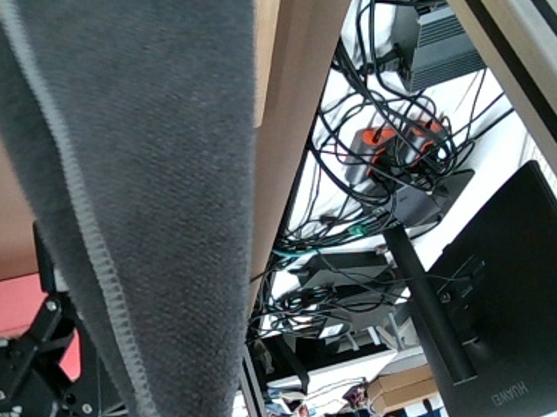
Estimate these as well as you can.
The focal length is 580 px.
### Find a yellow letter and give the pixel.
No yellow letter visible.

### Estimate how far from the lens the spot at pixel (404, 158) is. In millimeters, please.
899

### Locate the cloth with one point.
(138, 158)

